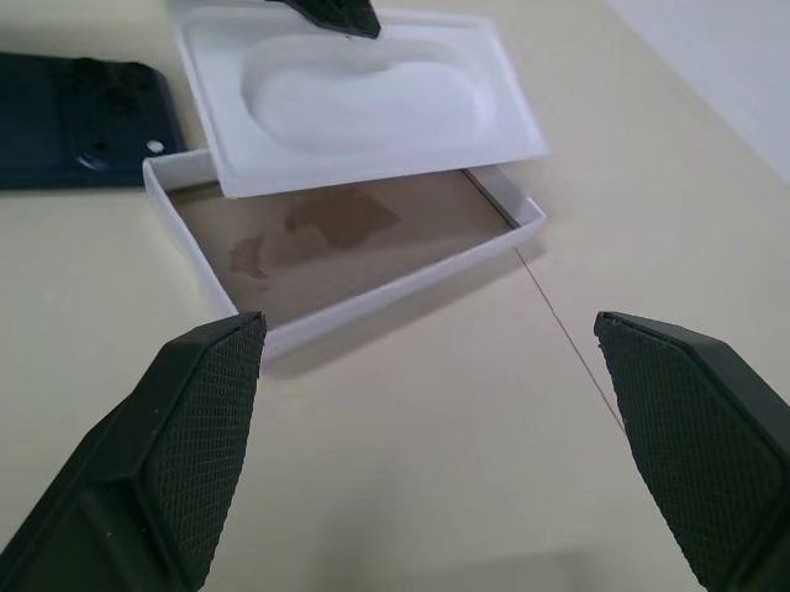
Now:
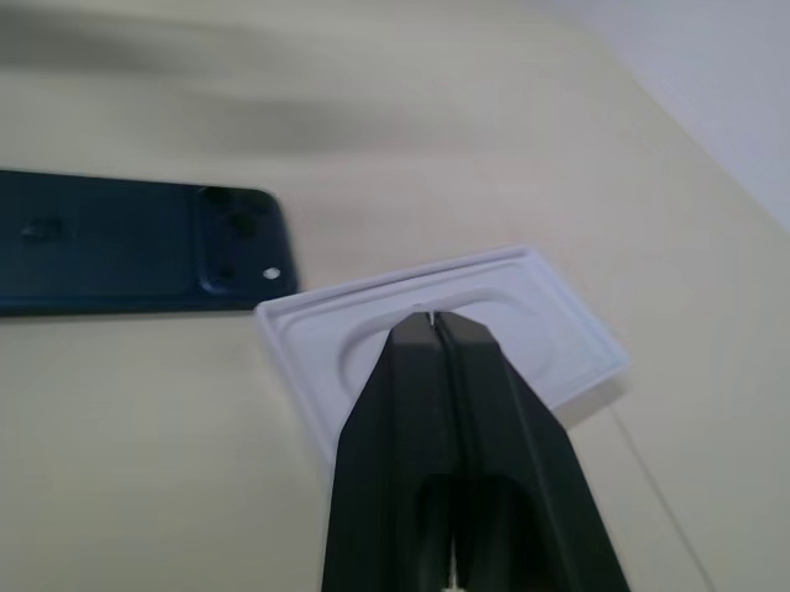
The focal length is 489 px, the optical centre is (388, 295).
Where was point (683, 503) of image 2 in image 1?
[596, 345]
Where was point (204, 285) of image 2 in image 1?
[78, 159]
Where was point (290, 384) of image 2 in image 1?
[180, 252]
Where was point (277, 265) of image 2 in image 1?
[161, 139]
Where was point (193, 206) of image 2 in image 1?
[61, 81]
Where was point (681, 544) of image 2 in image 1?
[593, 380]
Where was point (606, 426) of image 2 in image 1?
[522, 280]
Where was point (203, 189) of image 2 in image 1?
[72, 63]
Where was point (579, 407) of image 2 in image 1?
[494, 264]
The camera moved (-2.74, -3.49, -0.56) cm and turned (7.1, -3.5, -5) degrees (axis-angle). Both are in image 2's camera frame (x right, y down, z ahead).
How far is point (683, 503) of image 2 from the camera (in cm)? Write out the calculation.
In image 1: (596, 345)
Lens distortion: small
Without the rotation = (596, 345) rotated by (-7.1, 3.5, 5) degrees = (629, 430)
Parallax in y = 430 - 503 = -73 px
Pixels from centre = 430 - 295 = 135 px
Depth = (focal length * move down - pixels from centre * move ahead) / parallax = (489 * (-3.49) - 135 * (-0.56)) / (-73) = (-1706.61 - (-75.6)) / (-73) = -1631.01 / (-73) = 22.3 cm
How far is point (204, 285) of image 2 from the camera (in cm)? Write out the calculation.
In image 1: (78, 159)
Lens distortion: small
Without the rotation = (78, 159) rotated by (-7.1, 3.5, 5) degrees = (136, 203)
Parallax in y = 203 - 285 = -82 px
Pixels from centre = 203 - 295 = -92 px
Depth = (focal length * move down - pixels from centre * move ahead) / parallax = (489 * (-3.49) - (-92) * (-0.56)) / (-82) = (-1706.61 - 51.52) / (-82) = -1758.13 / (-82) = 21.4 cm
